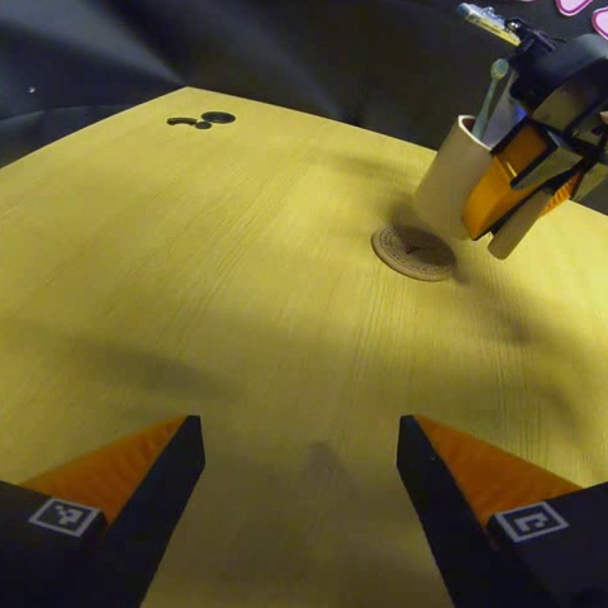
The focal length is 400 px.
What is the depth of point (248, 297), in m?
0.288
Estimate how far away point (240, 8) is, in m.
0.534
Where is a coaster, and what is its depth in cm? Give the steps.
Position in the image: (413, 253)
Endpoints: (372, 236), (455, 269)
Span in pixels = √((455 − 372)² + (269 − 236)²) = 89 px
Physical span ≈ 8.8 cm
Depth = focal length × physical span ÷ span in pixels = 400 × 8.8 ÷ 89 = 39.6 cm
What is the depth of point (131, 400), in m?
0.197
